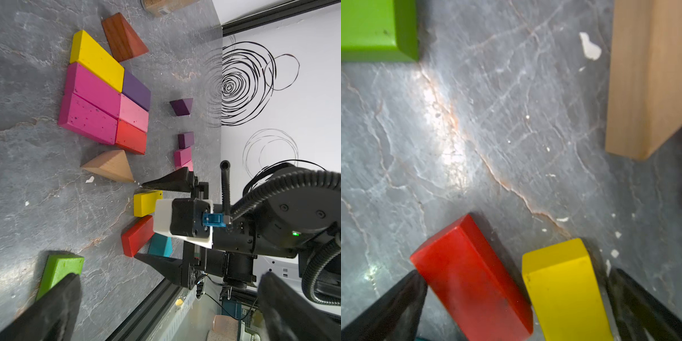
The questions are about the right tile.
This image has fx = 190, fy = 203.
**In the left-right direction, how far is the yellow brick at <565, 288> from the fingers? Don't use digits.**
Right by two centimetres

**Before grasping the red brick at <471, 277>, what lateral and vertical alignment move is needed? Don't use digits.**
Left by two centimetres, up by one centimetre

